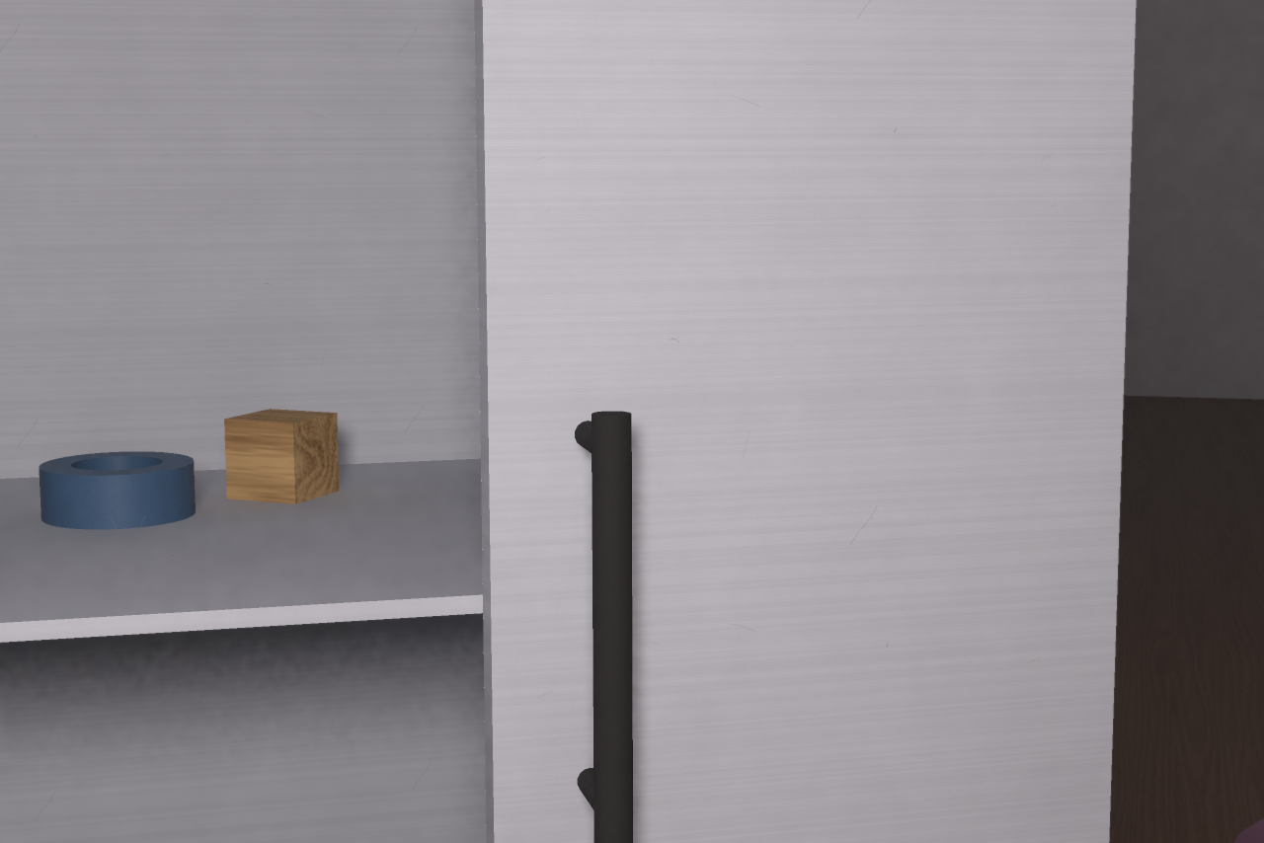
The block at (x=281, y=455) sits 0.729 meters from the camera.
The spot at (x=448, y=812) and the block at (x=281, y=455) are 0.206 meters apart.
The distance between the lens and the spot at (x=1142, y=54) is 3.319 meters.
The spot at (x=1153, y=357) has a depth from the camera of 3.382 meters.
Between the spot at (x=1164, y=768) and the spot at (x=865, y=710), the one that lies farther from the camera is the spot at (x=1164, y=768).
